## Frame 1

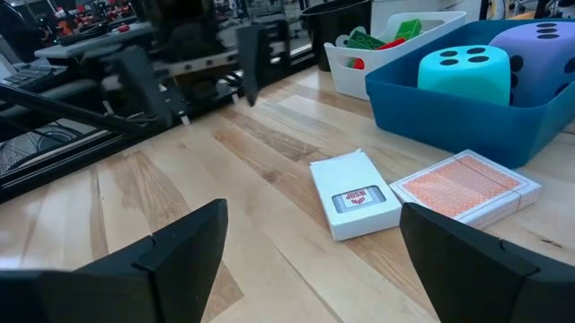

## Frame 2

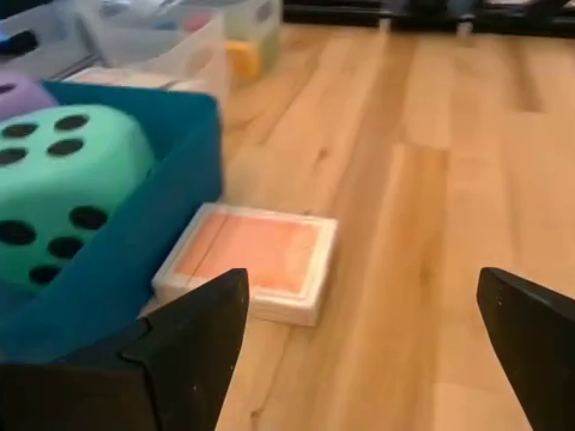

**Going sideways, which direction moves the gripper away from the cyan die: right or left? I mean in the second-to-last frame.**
Left

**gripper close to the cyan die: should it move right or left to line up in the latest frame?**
Left

